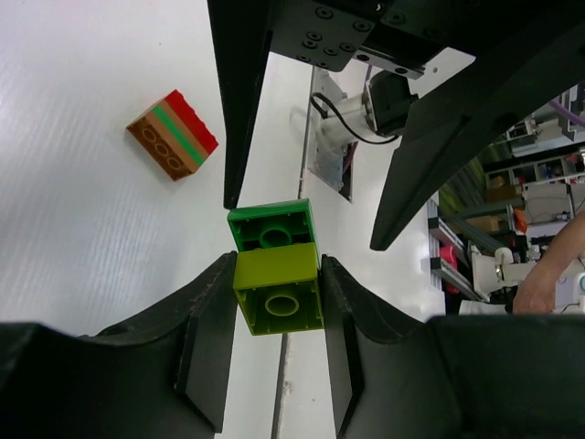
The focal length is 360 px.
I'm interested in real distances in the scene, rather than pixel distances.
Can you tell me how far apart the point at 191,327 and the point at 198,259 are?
0.906 ft

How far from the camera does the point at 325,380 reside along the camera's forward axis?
46.2 cm

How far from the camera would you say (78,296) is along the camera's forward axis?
257mm

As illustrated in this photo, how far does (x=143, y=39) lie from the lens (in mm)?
340

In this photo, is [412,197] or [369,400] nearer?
[369,400]

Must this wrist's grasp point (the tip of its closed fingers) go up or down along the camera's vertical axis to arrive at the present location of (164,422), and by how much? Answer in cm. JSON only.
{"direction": "down", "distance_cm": 2.1}

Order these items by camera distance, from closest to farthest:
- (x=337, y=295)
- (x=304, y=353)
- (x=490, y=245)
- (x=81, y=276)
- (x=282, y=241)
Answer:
(x=337, y=295)
(x=282, y=241)
(x=81, y=276)
(x=304, y=353)
(x=490, y=245)

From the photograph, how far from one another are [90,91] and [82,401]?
0.312m

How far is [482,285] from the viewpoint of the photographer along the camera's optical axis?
3.413 ft

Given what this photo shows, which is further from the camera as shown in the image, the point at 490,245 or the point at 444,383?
the point at 490,245

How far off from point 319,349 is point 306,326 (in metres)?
0.343

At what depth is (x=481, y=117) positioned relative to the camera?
0.124 metres

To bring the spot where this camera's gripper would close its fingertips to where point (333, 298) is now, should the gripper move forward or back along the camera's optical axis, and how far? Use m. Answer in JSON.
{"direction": "back", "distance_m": 0.046}

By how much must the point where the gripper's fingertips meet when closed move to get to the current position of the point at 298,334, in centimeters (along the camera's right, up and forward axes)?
(1.0, -12.1, 28.8)

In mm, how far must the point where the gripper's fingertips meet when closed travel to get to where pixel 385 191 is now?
68

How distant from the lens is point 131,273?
11.47 inches

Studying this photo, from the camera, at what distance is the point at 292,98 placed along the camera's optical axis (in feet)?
1.737

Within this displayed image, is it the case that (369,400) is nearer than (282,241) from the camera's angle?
Yes

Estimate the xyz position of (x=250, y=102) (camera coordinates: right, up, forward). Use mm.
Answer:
(-16, 42, 129)

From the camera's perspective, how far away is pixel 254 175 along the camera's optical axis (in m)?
0.432

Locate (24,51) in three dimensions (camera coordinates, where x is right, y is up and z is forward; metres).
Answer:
(-0.197, 0.122, 0.258)

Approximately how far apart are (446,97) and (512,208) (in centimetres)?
319.6

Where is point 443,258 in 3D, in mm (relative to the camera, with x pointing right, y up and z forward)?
(390, -102, 943)

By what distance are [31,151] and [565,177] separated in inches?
232.44

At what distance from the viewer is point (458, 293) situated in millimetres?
1016

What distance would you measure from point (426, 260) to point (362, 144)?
34.6cm

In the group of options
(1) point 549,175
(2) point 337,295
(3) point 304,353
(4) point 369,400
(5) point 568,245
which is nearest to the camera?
(4) point 369,400
